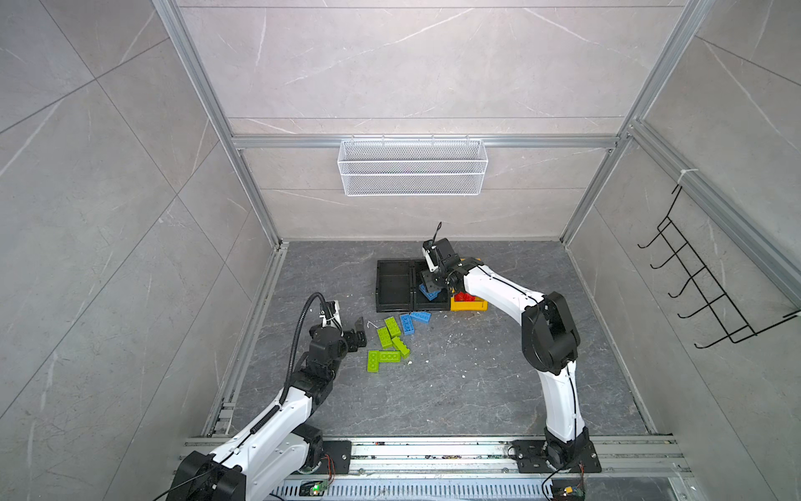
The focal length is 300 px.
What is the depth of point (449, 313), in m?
1.01
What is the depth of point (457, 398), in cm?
84.4
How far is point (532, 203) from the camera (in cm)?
113.9
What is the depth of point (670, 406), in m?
0.79
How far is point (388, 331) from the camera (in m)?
0.95
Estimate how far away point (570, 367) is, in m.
0.58
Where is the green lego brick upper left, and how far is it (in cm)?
(386, 341), 93.4 cm
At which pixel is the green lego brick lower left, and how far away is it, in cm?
(373, 356), 91.4 cm
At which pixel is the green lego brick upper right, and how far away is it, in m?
(393, 328), 0.961 m
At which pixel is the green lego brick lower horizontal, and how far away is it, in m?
(383, 356), 0.916 m
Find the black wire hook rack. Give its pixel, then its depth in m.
(716, 302), 0.647 m
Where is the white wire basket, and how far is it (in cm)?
(432, 172), 95.8 cm
